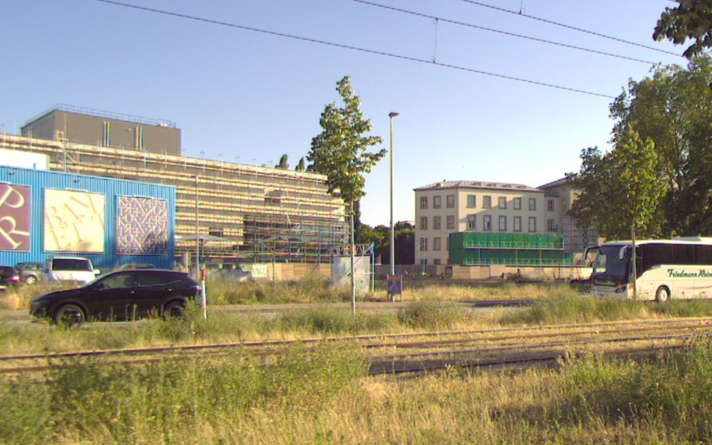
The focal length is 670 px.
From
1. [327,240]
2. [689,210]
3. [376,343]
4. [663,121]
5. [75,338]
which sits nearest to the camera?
[376,343]

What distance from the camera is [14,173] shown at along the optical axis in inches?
1974

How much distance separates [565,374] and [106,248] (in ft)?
170

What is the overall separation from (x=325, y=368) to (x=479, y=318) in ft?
38.2

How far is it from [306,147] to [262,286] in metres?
14.1

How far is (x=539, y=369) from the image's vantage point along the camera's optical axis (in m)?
8.46

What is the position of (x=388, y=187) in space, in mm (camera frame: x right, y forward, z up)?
(1611, 32274, 1575)

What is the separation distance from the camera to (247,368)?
5976mm

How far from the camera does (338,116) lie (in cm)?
1774

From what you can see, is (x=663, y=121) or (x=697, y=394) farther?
(x=663, y=121)

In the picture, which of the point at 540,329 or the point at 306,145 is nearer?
the point at 540,329

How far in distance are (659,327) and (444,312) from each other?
17.2 ft

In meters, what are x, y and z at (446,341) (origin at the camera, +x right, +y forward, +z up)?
(1.66, 12.10, -2.09)

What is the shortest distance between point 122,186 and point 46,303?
100 ft

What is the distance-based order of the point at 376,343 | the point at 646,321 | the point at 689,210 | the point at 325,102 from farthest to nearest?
the point at 689,210
the point at 325,102
the point at 646,321
the point at 376,343

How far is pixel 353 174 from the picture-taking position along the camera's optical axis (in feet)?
57.1

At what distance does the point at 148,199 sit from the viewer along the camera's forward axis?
5746 centimetres

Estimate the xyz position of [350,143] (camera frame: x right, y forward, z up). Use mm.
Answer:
(-78, 17345, 1911)

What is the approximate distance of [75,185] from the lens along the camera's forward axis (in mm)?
53124

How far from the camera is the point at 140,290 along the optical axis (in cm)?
1959

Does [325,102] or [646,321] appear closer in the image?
[646,321]

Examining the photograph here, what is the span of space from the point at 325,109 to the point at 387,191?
14431 mm

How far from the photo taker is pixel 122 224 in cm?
5562
